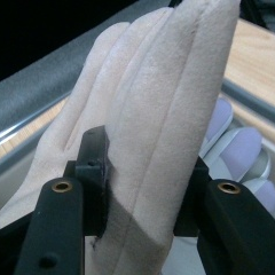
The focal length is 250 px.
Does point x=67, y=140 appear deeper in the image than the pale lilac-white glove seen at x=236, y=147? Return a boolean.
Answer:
False
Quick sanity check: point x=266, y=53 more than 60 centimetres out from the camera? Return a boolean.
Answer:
False
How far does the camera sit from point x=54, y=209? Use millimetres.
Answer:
61 millimetres.
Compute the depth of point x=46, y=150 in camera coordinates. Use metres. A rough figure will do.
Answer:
0.14 metres.
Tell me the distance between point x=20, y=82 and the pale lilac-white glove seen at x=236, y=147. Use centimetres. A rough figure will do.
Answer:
118 centimetres.
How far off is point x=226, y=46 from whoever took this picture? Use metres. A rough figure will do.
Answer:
0.07 metres.
